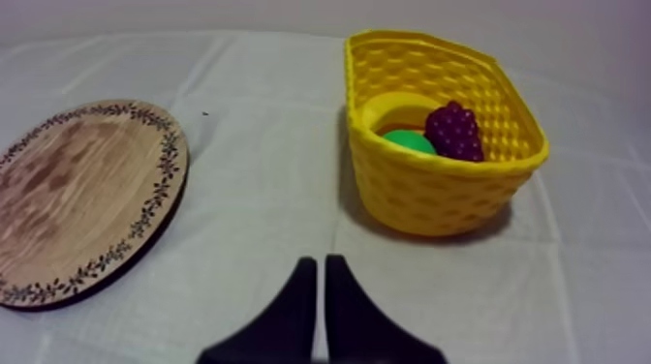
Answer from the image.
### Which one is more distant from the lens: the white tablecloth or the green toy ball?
the green toy ball

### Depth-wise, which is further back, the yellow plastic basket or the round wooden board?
the yellow plastic basket

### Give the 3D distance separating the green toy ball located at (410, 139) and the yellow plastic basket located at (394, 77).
approx. 7.6 cm

